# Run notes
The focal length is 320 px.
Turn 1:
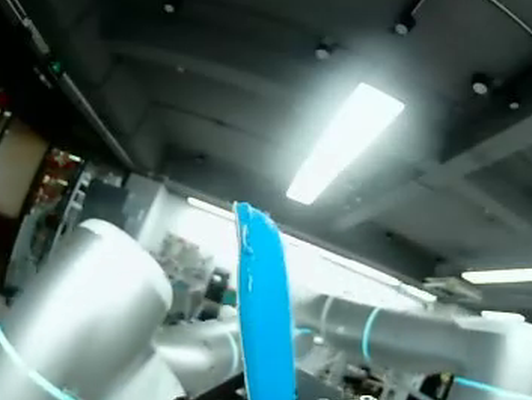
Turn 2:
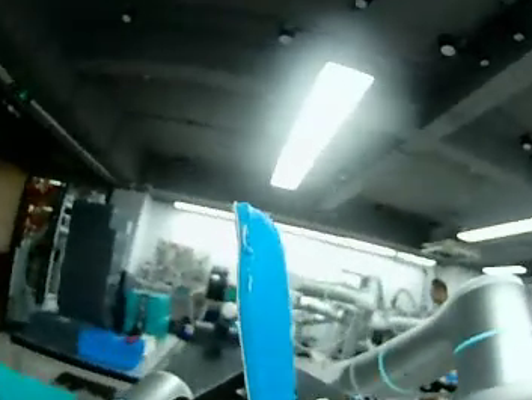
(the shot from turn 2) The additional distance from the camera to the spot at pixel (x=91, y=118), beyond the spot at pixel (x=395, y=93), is 0.91m.
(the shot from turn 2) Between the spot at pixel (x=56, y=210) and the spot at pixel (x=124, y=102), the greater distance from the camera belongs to the spot at pixel (x=124, y=102).
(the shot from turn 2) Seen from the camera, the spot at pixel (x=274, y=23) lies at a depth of 2.53m.
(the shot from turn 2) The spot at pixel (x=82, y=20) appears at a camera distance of 2.57m.
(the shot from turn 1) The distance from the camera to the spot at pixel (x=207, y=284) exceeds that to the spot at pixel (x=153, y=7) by 3.71m.
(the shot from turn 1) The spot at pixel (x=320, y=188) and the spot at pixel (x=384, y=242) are 3.38m apart.
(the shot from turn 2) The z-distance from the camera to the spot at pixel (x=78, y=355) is 1.20m.
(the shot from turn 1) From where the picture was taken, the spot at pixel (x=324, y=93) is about 3.10m away.
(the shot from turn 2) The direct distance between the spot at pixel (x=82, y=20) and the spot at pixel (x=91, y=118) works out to 1.63m.
